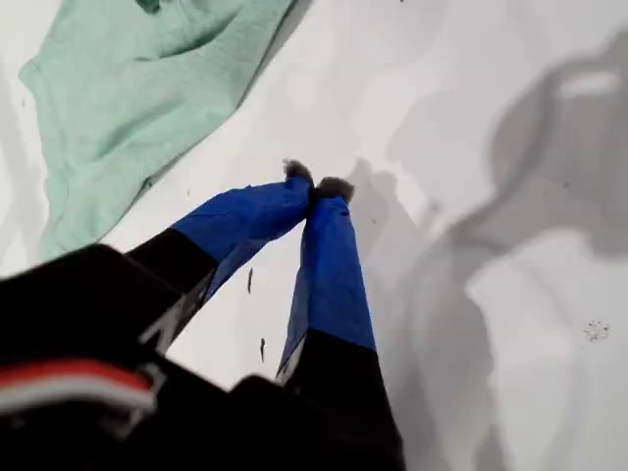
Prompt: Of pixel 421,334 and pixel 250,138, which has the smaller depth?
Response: pixel 421,334

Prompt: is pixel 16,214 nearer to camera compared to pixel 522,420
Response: No.

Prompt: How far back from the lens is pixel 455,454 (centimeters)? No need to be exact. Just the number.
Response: 19

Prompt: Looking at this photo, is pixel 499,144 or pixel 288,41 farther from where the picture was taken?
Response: pixel 288,41

